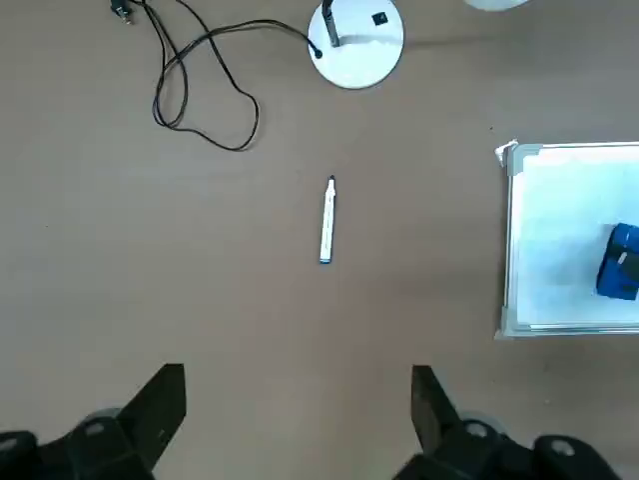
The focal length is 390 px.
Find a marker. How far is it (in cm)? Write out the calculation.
Pixel: (326, 221)
Endpoints: (325, 263), (331, 175)
Span in pixels = √((331 - 325)² + (263 - 175)²) = 88 px
Actual span ≈ 13.7 cm
Depth = focal length · actual span / span in pixels = 390 · 13.7 / 88 = 60.7 cm
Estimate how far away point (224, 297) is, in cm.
63.0
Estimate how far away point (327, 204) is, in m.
0.598
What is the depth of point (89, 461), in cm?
8.0
